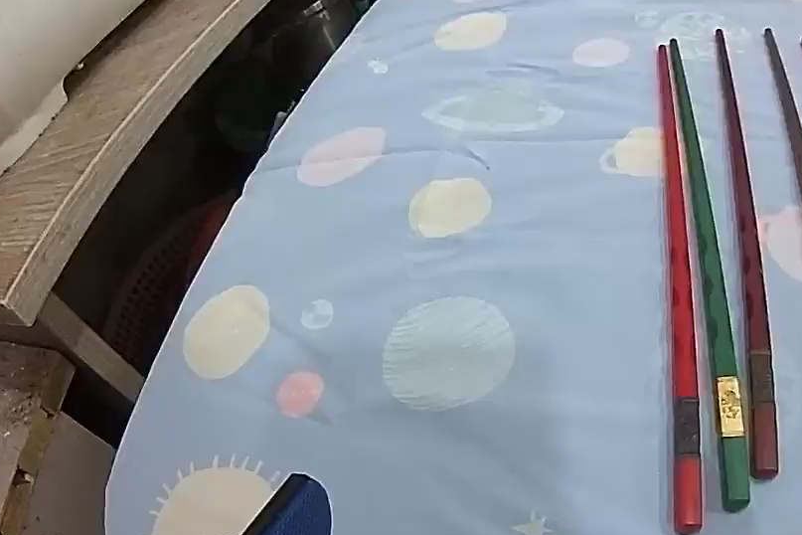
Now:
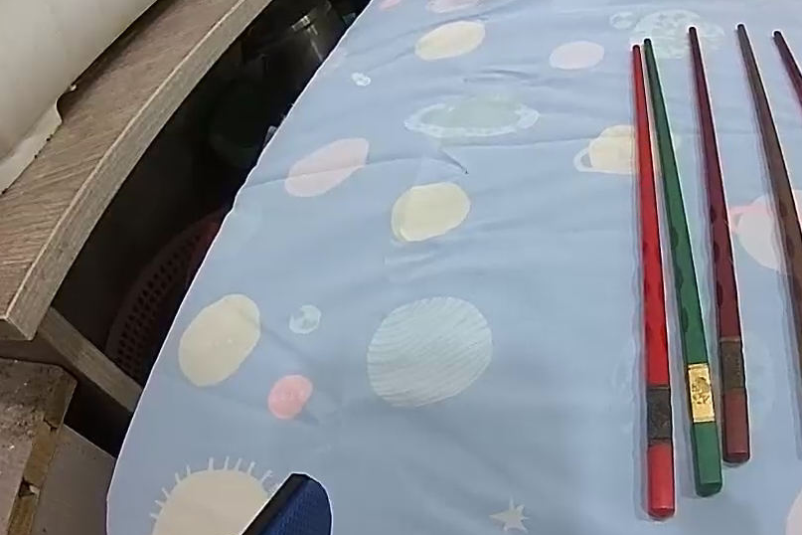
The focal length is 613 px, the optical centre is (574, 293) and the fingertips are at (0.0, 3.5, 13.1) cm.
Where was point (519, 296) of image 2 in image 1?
[542, 298]
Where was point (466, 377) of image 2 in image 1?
[488, 381]
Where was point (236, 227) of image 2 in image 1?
[245, 214]
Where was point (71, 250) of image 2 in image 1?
[74, 233]
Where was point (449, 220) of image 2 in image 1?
[470, 217]
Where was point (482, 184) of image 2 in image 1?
[504, 181]
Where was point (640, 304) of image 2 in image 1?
[667, 312]
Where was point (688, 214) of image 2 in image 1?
[716, 221]
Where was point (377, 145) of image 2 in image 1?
[394, 136]
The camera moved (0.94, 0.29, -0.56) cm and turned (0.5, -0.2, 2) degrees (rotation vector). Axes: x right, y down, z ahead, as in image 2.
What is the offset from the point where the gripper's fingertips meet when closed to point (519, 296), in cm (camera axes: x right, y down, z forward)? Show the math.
Same point in image 1: (542, 298)
Lens distortion: small
Corrected for the turn = (542, 298) rotated by (-0.5, 0.2, -2) degrees = (544, 304)
Shift in x = 544 - 519 = 25 px
Pixels from centre = 544 - 574 = -30 px
Depth = (focal length × move right - pixels from centre × move ahead) / shift = (613 × 0.94 - (-30) × (-0.56)) / 25 = (576.22 - 16.8) / 25 = 559.42 / 25 = 22.4 cm
Right of the camera = (x - centre x) × depth / focal length = (519 - 574) × 22.4 / 613 = -2.0 cm
Down from the camera = (y - centre y) × depth / focal length = (296 - 293) × 22.4 / 613 = 0.1 cm
From the fingertips = (right, down, depth) - fingertips = (-2.0, 0.1, 22.4) - (0.0, 3.5, 13.1) = (-2.0, -3.4, 9.3) cm
Between the fingers? no
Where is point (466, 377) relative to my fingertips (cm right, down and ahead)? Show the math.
Same point in image 1: (488, 381)
Lens distortion: small
Corrected for the turn = (488, 381) rotated by (-0.5, 0.2, -2) degrees = (493, 389)
Shift in x = 493 - 466 = 27 px
Pixels from centre = 493 - 574 = -81 px
Depth = (focal length × move right - pixels from centre × move ahead) / shift = (613 × 0.94 - (-81) × (-0.56)) / 27 = (576.22 - 45.36) / 27 = 530.86 / 27 = 19.7 cm
Right of the camera = (x - centre x) × depth / focal length = (466 - 574) × 19.7 / 613 = -3.5 cm
Down from the camera = (y - centre y) × depth / focal length = (377 - 293) × 19.7 / 613 = 2.7 cm
From the fingertips = (right, down, depth) - fingertips = (-3.5, 2.7, 19.7) - (0.0, 3.5, 13.1) = (-3.5, -0.8, 6.6) cm
Between the fingers? no
